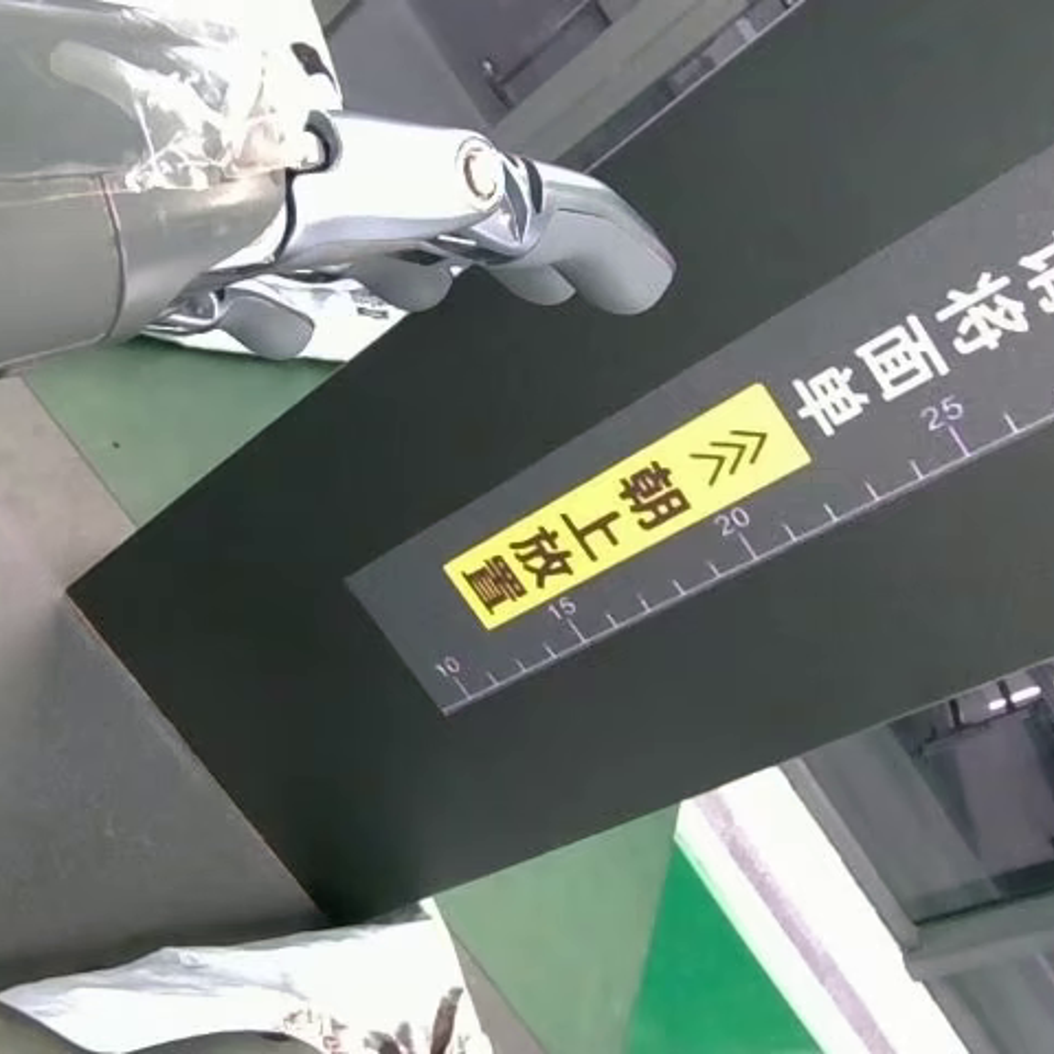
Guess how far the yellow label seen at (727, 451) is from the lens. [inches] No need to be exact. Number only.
7

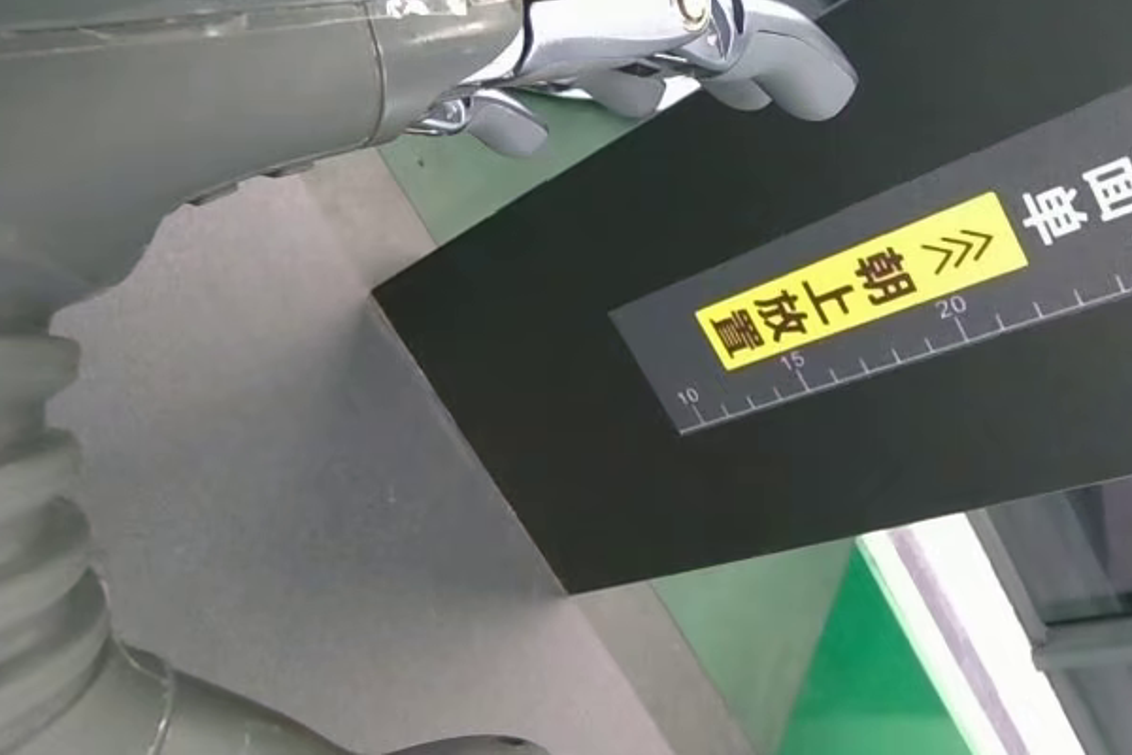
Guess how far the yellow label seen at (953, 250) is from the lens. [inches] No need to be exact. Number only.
7

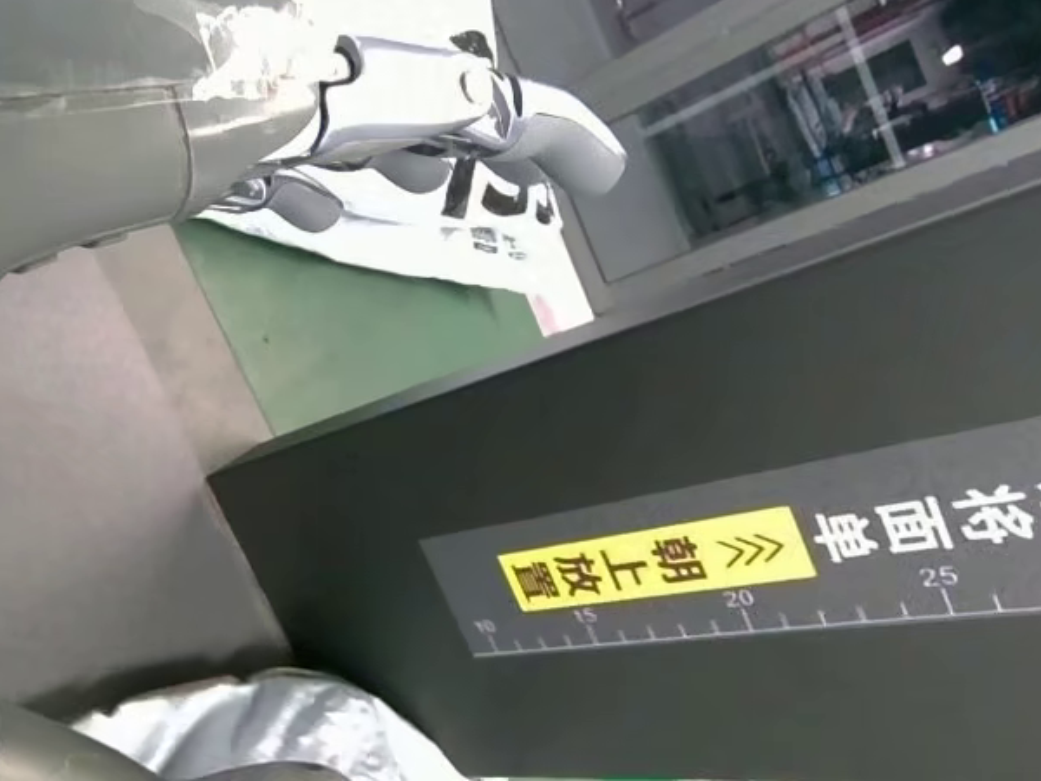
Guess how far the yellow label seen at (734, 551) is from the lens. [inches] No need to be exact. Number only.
7

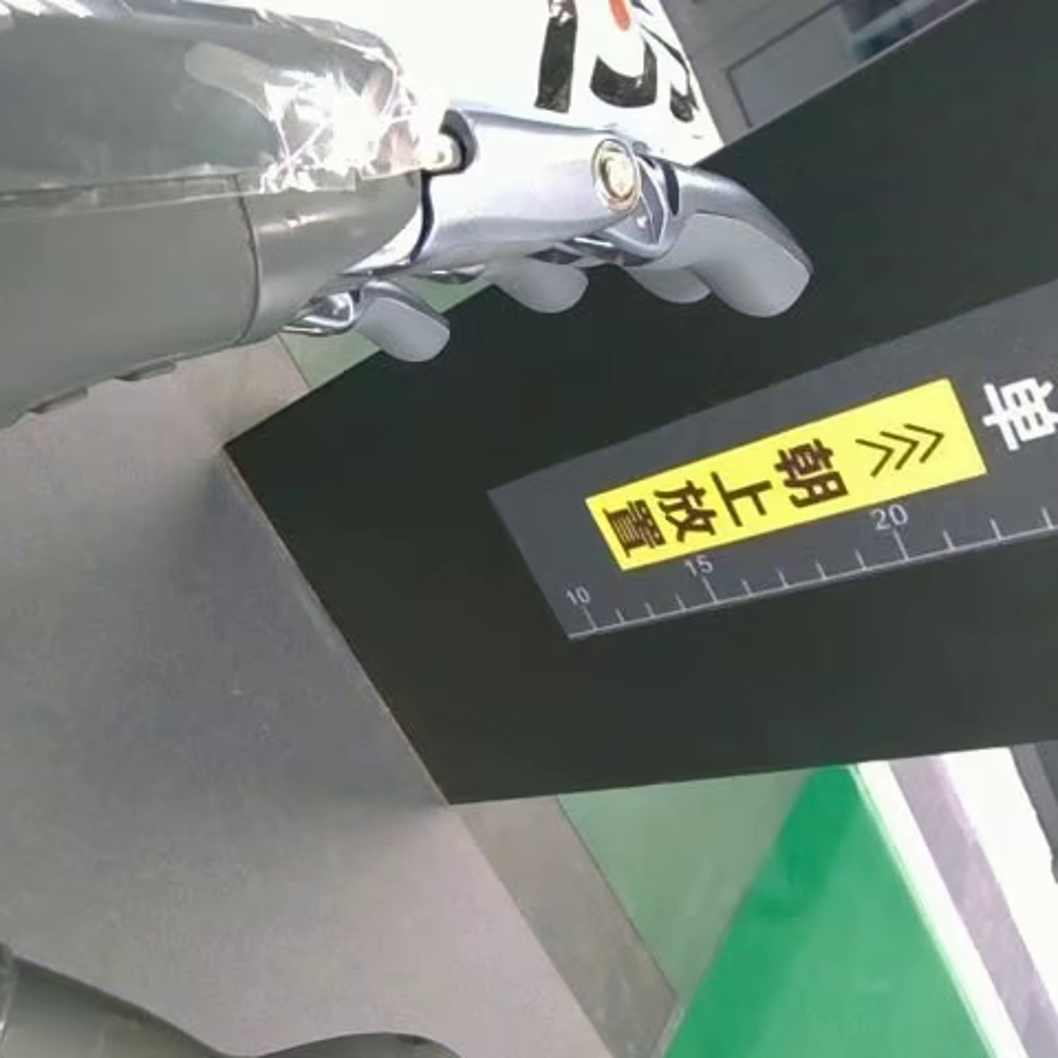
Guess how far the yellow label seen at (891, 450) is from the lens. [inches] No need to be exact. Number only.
7

